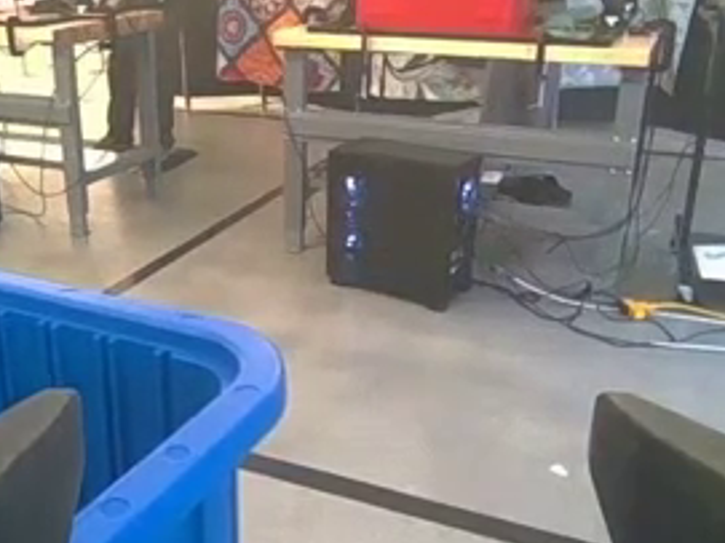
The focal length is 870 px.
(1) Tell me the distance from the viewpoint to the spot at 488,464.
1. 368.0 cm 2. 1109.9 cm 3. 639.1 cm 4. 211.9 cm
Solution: 4.
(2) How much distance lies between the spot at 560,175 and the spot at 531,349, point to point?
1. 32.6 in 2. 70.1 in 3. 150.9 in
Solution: 1.
